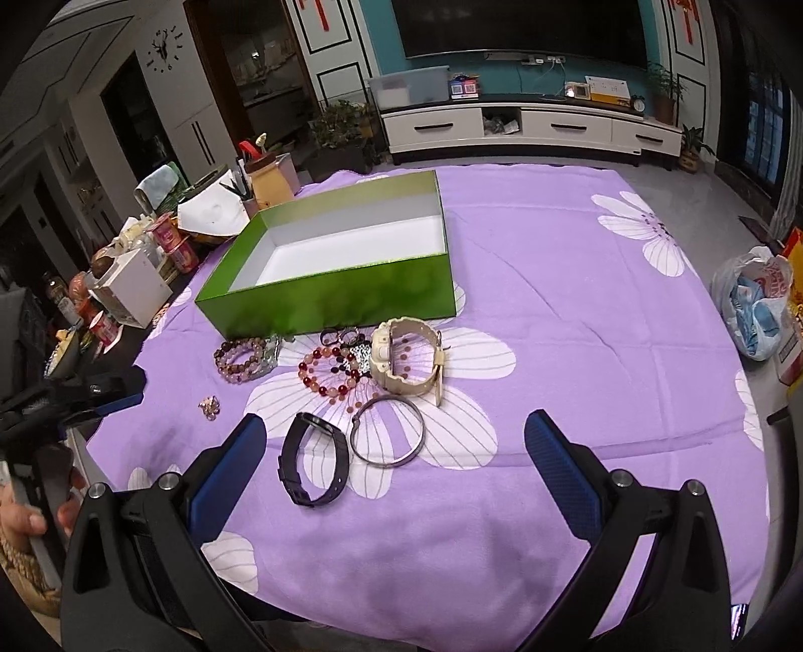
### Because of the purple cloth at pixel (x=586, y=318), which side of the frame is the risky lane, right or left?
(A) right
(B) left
A

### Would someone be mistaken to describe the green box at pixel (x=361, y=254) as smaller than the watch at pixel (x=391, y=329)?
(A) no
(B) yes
B

